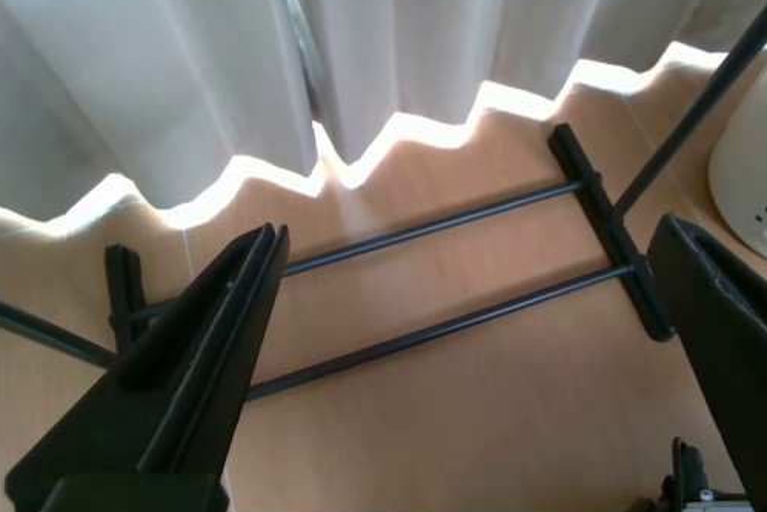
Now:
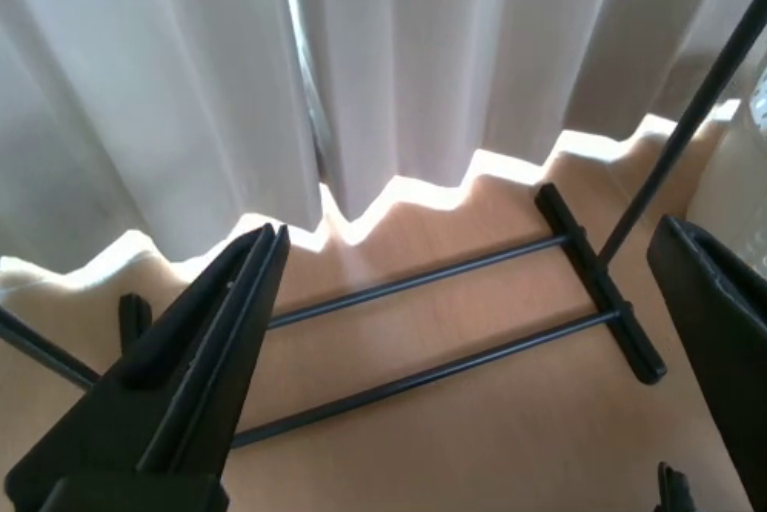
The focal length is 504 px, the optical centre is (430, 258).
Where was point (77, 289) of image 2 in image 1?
[60, 237]
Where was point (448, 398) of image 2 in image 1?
[452, 355]
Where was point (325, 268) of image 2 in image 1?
[322, 215]
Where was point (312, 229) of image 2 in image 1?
[307, 173]
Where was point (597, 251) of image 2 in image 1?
[613, 200]
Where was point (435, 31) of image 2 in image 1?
out of view
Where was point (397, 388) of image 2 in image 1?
[400, 344]
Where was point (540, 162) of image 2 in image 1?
[552, 95]
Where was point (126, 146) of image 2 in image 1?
[94, 88]
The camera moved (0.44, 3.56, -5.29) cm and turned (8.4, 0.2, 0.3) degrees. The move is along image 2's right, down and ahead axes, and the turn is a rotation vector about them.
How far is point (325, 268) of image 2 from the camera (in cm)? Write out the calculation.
Match in image 1: (322, 215)
Lens distortion: small
With the camera's turn undone = (322, 215) rotated by (-8.4, -0.2, -0.3) degrees = (320, 290)
Disparity in y = 290 - 268 = 22 px
Pixels from centre = 290 - 258 = 32 px
Depth = (focal length · move down - pixels from centre · move ahead) / disparity = (504 · 3.56 - 32 · (-5.29)) / 22 = (1794.24 - (-169.28)) / 22 = 1963.52 / 22 = 89.3 cm
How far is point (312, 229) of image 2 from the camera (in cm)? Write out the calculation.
Match in image 1: (307, 173)
Lens distortion: small
With the camera's turn undone = (307, 173) rotated by (-8.4, -0.2, -0.3) degrees = (307, 248)
Disparity in y = 248 - 229 = 19 px
Pixels from centre = 248 - 258 = -10 px
Depth = (focal length · move down - pixels from centre · move ahead) / disparity = (504 · 3.56 - (-10) · (-5.29)) / 19 = (1794.24 - 52.9) / 19 = 1741.34 / 19 = 91.6 cm
